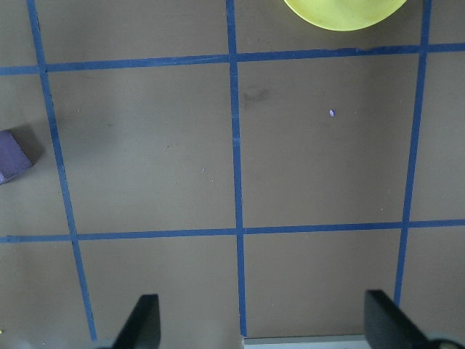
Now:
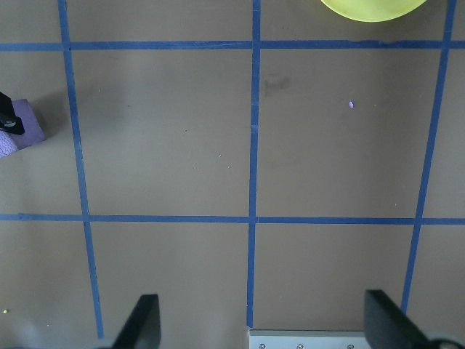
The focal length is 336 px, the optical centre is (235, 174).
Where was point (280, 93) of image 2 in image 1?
[259, 105]
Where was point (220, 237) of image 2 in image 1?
[209, 250]
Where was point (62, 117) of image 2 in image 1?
[43, 139]
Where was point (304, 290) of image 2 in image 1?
[295, 298]
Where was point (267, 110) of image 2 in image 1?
[248, 123]
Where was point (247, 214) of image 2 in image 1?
[234, 226]
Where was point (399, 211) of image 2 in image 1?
[386, 216]
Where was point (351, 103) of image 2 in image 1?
[331, 111]
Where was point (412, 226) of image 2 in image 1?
[399, 230]
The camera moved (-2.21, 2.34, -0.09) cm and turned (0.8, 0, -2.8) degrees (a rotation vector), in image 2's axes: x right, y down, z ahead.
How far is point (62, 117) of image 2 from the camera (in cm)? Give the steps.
Match in image 1: (43, 139)
Lens distortion: small
Corrected for the turn = (43, 139) rotated by (-0.8, 0, 2.8) degrees = (45, 134)
Disparity in x = 45 − 62 = -17 px
Pixels from centre = 45 − 235 = -190 px
Depth = (focal length × move right − pixels from centre × move ahead) ÷ disparity = (336 × (-2.21) − (-190) × (-0.09)) ÷ (-17) = (-742.56 − 17.1) ÷ (-17) = -759.66 ÷ (-17) = 44.7 cm
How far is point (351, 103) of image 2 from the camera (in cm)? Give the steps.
Match in image 1: (331, 111)
Lens distortion: small
Corrected for the turn = (331, 111) rotated by (-0.8, 0, 2.8) degrees = (334, 121)
Disparity in y = 121 − 103 = 18 px
Pixels from centre = 121 − 174 = -53 px
Depth = (focal length × move down − pixels from centre × move ahead) ÷ disparity = (336 × 2.34 − (-53) × (-0.09)) ÷ 18 = (786.24 − 4.77) ÷ 18 = 781.47 ÷ 18 = 43.4 cm
